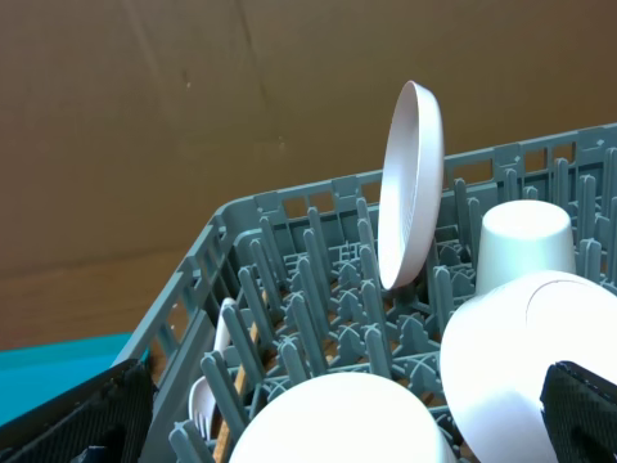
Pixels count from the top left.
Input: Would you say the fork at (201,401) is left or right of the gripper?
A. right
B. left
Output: B
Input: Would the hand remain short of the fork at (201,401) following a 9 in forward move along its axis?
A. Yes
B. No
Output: B
